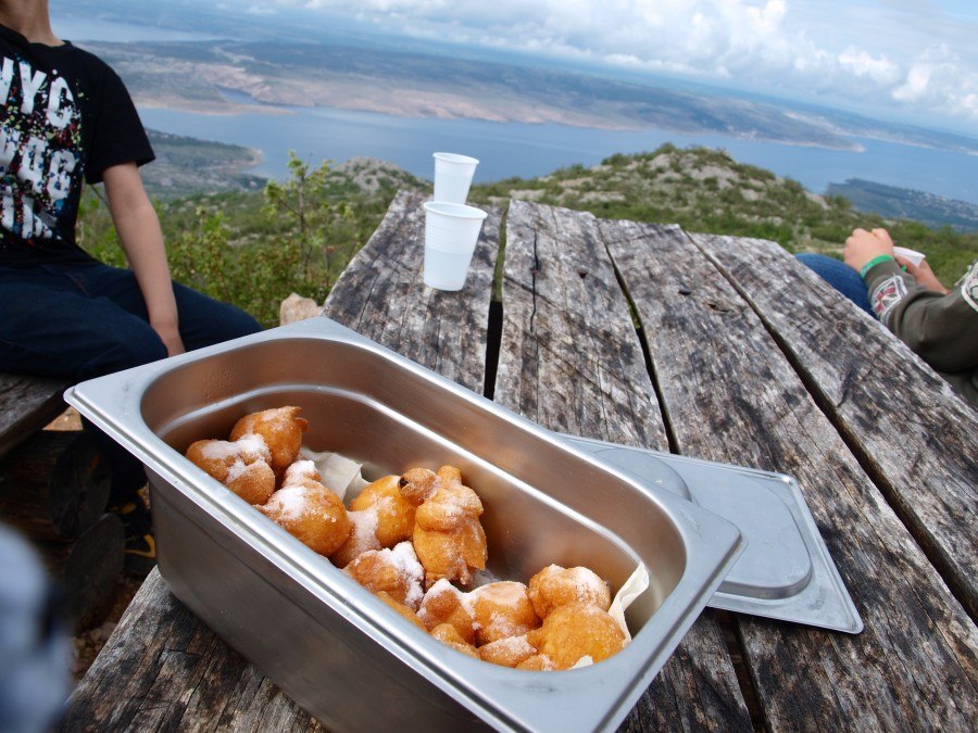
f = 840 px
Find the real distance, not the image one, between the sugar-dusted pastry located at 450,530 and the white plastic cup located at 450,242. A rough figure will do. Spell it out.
four hundred twenty-five millimetres
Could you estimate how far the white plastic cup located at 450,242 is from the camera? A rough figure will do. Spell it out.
eight hundred twenty-six millimetres
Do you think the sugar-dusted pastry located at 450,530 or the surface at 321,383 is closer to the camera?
the sugar-dusted pastry located at 450,530
